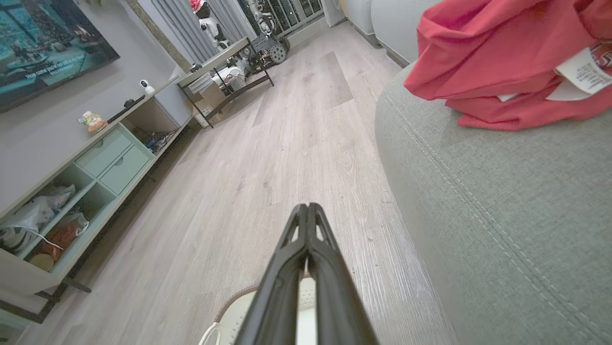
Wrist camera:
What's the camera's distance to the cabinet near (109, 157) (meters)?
Its depth is about 1.46 m.
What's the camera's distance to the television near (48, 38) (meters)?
Its depth is about 1.58 m.
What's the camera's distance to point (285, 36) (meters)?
Its depth is about 3.34 m.
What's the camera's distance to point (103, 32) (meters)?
Its depth is about 2.09 m.
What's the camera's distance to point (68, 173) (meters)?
Its depth is about 1.32 m.
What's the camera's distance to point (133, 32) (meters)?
Its depth is about 2.41 m.
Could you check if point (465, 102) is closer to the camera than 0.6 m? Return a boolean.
true
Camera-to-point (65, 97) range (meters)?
Its depth is about 1.63 m.
